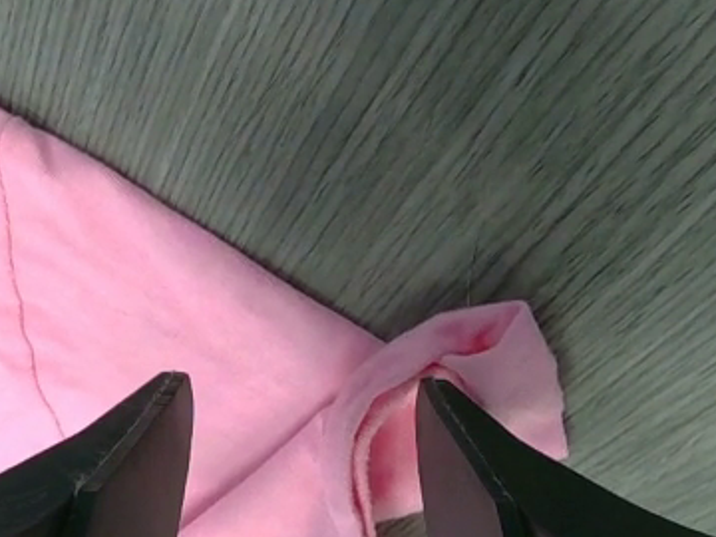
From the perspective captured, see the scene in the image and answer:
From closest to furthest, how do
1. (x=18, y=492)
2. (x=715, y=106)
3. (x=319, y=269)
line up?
(x=18, y=492)
(x=715, y=106)
(x=319, y=269)

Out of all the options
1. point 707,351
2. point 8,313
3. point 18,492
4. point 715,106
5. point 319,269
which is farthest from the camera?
point 8,313

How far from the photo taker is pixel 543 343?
14.9 cm

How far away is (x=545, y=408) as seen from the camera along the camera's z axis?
0.502 ft

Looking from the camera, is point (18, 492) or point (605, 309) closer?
point (18, 492)

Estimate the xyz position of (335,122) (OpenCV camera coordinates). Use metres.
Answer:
(-0.004, -0.027, 0.147)

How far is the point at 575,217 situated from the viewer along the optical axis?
0.455 feet

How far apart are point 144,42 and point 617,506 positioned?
12.1 centimetres

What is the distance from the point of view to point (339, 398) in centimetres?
17.4

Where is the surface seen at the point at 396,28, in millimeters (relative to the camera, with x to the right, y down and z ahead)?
(6, -40, 134)

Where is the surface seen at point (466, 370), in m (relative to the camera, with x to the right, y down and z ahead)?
(0.021, 0.020, 0.151)

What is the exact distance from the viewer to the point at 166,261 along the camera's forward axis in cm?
18.1

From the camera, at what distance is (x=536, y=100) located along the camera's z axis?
5.17 inches

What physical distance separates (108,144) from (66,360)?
7.5cm

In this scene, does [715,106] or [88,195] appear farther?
[88,195]

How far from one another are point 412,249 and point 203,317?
0.059 meters

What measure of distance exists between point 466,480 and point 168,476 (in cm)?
5.1

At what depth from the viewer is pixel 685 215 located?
0.132 metres

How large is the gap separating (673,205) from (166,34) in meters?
0.098

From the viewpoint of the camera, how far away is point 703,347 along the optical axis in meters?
0.142

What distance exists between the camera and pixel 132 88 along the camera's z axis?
0.161 meters

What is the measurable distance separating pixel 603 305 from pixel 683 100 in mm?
40
